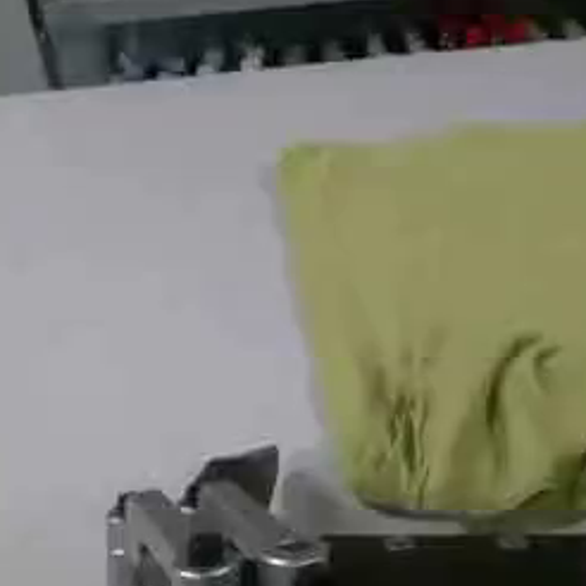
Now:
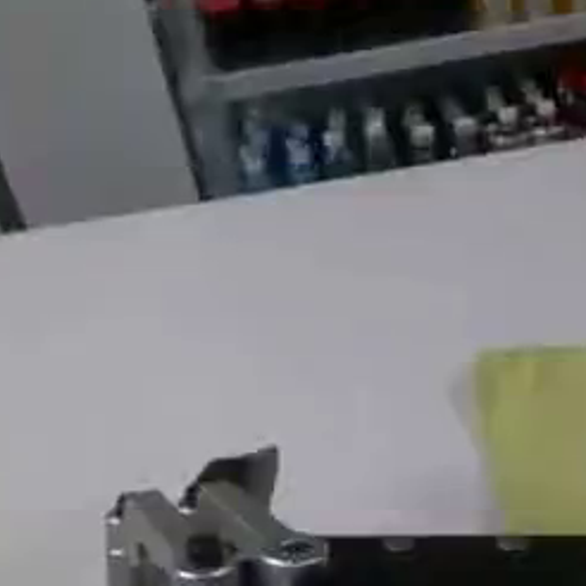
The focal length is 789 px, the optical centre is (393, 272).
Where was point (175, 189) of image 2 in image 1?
hidden
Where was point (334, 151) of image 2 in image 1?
hidden
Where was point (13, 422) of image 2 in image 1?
out of view
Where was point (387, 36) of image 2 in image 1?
out of view
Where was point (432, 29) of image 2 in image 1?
out of view
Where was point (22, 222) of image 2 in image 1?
out of view
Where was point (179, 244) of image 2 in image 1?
out of view
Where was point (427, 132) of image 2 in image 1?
hidden
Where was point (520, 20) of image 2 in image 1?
out of view
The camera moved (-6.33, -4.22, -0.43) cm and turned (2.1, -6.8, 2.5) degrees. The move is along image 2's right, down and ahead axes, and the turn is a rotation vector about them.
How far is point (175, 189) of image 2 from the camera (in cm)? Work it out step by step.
Match in image 1: hidden, so can't triangulate
Depth by eye: about 197.2 cm
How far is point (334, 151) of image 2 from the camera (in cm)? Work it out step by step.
Match in image 1: hidden, so can't triangulate
Depth by eye: about 133.0 cm
